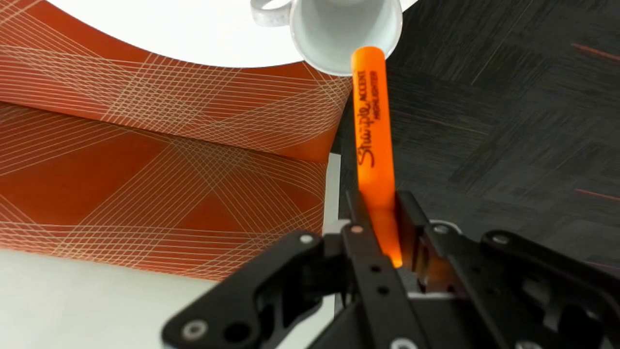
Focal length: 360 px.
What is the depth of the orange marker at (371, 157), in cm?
17.5
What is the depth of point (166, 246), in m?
0.807
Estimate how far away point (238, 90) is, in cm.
82.0
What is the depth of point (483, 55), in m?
1.227
